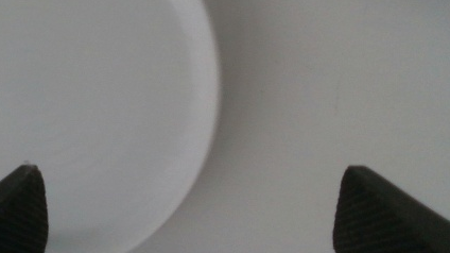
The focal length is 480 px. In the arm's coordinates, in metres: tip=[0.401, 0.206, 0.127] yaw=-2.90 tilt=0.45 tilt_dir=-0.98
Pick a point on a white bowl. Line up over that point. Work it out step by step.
White bowl: at (37, 79)
Spot straight below the gripper: (216, 159)
Gap right in the image ≈ -0.086 m
Gap up in the image ≈ 0.038 m
Image right, in the arm's axes = (cos(yaw), sin(yaw)) = (cos(-2.90), sin(-2.90)) = (-0.971, -0.239)
Image up, in the arm's axes = (-sin(yaw), cos(yaw)) = (0.239, -0.971)
Move = gap right × image right + gap up × image up = -0.086 × (-0.971, -0.239) + 0.038 × (0.239, -0.971) = (0.093, -0.016) m
Target = tip + move = (0.401, 0.206) + (0.093, -0.016) = (0.494, 0.190) m
Distance to move = √(0.093² + (-0.016)²) = 0.094 m
Lined up already (within 0.02 m)? 0.094 ≥ 0.02, so no
